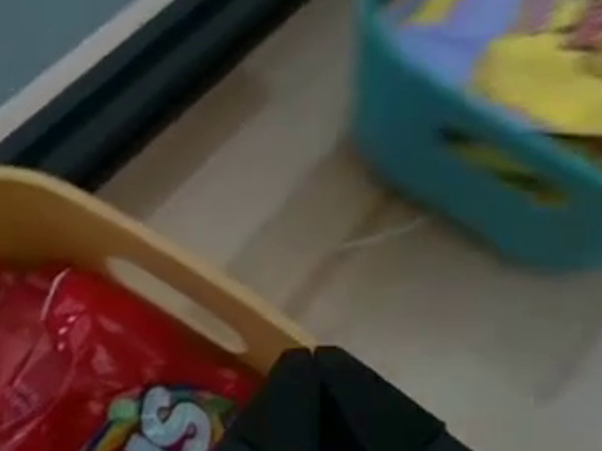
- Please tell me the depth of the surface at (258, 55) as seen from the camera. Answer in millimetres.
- ~208 mm
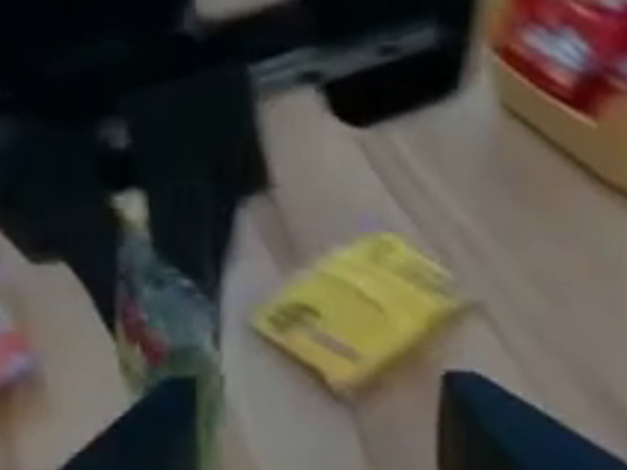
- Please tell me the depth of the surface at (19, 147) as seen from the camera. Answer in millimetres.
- ~215 mm
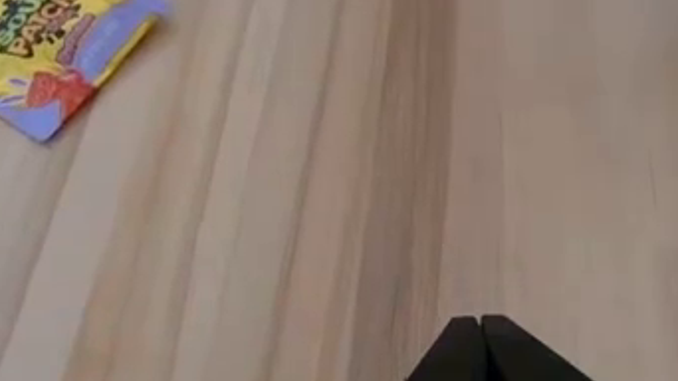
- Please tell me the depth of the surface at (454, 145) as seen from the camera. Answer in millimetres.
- ~230 mm
